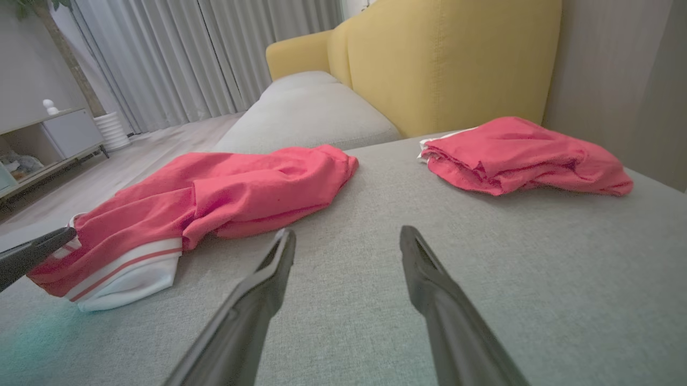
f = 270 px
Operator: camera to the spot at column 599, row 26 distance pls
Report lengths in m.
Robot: Approx. 0.488 m.
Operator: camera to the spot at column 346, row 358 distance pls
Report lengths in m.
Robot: Approx. 0.173 m.
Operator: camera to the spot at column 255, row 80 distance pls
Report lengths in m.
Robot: Approx. 3.370 m.
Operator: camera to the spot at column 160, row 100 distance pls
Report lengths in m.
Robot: Approx. 3.298 m.
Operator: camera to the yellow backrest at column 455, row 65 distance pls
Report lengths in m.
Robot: Approx. 0.555 m.
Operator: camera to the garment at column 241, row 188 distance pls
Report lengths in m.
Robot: Approx. 0.242 m.
